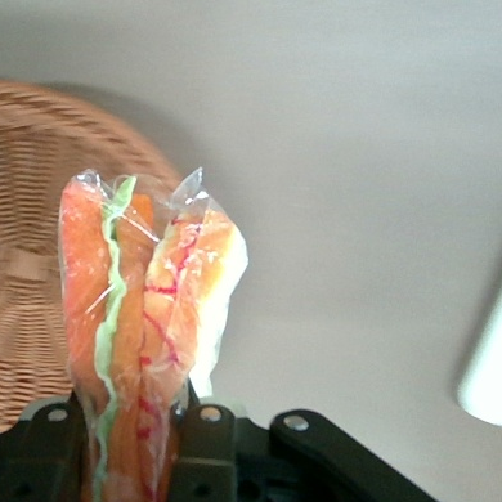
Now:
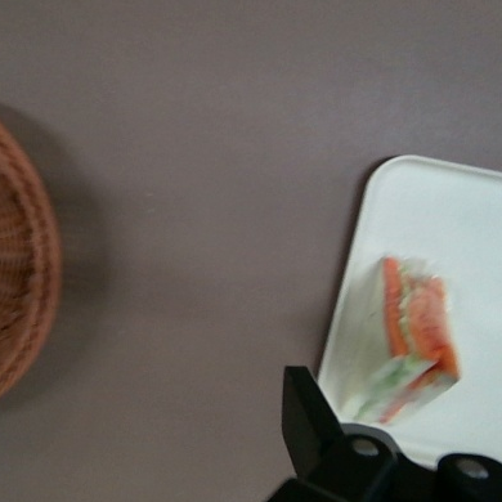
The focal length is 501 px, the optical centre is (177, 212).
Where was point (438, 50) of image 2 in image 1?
out of view
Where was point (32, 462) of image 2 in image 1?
hidden
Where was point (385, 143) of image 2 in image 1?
out of view
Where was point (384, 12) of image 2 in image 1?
out of view
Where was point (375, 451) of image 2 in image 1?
on the gripper
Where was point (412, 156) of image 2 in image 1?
out of view
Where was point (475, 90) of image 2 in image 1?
out of view
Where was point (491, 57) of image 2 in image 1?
out of view
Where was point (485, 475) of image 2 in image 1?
on the gripper
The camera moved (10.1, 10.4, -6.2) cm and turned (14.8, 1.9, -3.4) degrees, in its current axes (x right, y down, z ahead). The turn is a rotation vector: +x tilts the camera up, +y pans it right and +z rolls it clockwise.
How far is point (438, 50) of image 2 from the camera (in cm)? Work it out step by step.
Same point in image 1: out of view, so can't triangulate
Depth by eye ≈ 40.5 cm
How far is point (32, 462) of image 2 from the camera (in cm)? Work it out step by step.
Same point in image 1: hidden, so can't triangulate
Depth by eye ≈ 47.1 cm
